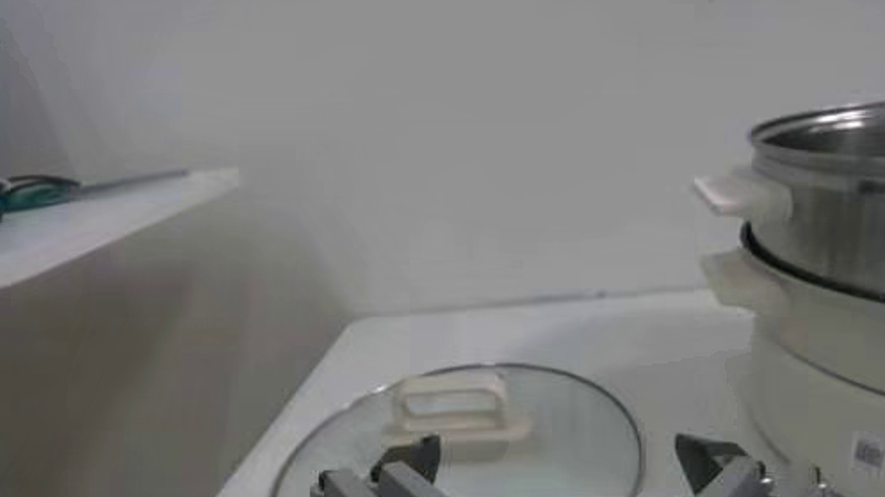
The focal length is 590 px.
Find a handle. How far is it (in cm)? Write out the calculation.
Position in the image: (746, 196)
Edges: (698, 195), (791, 195)
Size in pixels = 791 − 698 = 93 px
Real size ≈ 5.5 cm
Depth = focal length × real size ÷ size in pixels = 590 × 5.5 ÷ 93 = 34.9 cm
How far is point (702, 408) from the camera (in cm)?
48.9
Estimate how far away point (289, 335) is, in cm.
77.4
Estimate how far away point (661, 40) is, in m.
0.620
